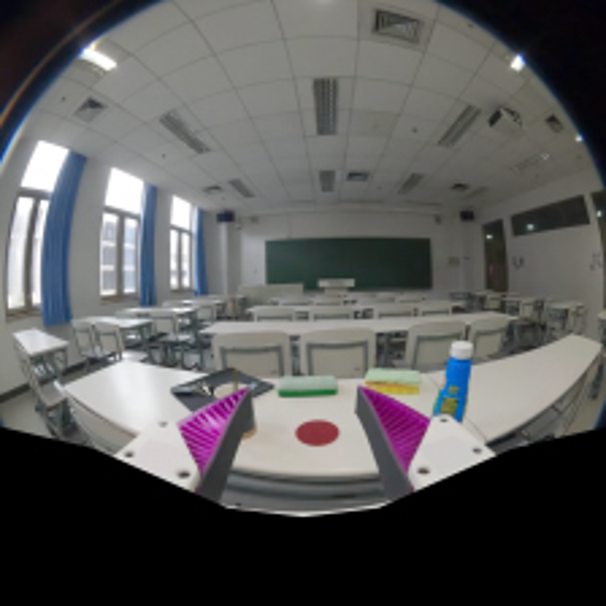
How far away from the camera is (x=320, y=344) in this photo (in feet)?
4.256

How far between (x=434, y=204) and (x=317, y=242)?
3360 mm

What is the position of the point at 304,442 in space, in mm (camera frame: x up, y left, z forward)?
(-272, -2, 402)

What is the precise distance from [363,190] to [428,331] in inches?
168.97

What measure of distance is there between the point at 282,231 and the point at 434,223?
4296mm

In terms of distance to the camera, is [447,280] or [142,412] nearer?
[142,412]

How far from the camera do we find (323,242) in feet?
19.819

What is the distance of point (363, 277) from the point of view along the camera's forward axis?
601.8cm

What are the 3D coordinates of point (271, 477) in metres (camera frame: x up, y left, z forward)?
(-0.299, 0.053, 0.318)

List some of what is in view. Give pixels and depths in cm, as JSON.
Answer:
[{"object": "counter", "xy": [136, 407], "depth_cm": 46.5}]

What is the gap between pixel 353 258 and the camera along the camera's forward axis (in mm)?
6001

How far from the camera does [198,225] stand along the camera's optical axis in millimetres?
5271

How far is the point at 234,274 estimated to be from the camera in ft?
20.384

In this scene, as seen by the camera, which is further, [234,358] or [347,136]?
[347,136]

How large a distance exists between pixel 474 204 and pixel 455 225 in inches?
42.88

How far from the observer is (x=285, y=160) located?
10.631 feet

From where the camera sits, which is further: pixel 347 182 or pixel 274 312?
pixel 347 182

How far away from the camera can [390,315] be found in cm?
223.5
